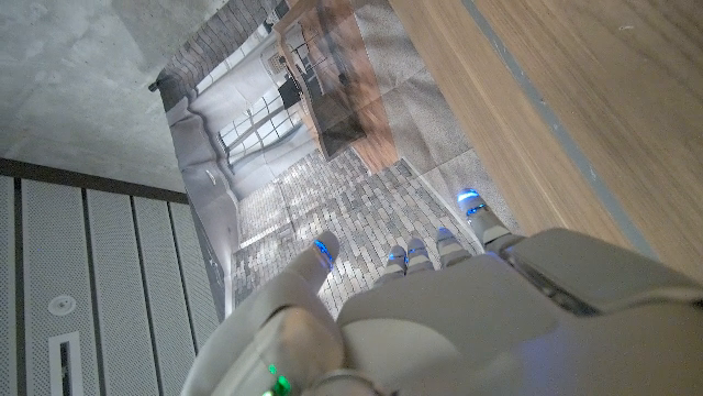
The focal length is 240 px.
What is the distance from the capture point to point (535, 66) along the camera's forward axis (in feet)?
0.712

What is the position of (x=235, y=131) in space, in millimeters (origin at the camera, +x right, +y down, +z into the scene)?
(-374, -231, 779)

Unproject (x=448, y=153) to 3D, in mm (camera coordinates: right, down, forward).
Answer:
(213, -115, 540)

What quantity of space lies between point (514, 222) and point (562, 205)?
0.202m

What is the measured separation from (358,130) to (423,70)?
0.196 metres

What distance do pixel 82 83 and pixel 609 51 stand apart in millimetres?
1396

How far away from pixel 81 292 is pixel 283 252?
1.033 meters

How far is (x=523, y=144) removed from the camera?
11.83 inches

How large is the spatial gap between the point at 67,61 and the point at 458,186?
50.47 inches

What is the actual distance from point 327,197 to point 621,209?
526mm

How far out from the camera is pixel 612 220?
0.214 metres

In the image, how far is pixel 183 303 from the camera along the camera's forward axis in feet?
4.379

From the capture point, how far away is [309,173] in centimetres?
66.4

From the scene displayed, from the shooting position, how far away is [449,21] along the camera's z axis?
337 mm

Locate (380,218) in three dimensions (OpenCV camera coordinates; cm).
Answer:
(6.7, 1.8, 58.7)

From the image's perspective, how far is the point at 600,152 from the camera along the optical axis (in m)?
0.192

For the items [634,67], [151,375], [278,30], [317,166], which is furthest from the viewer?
[151,375]

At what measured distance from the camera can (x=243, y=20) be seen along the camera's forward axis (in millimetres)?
794

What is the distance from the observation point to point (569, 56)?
179 millimetres

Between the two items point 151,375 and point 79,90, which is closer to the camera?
point 79,90

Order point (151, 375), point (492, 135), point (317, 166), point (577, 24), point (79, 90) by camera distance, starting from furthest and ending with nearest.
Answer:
1. point (151, 375)
2. point (79, 90)
3. point (317, 166)
4. point (492, 135)
5. point (577, 24)

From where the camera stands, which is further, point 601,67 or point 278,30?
point 278,30

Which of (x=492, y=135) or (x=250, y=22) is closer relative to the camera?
(x=492, y=135)
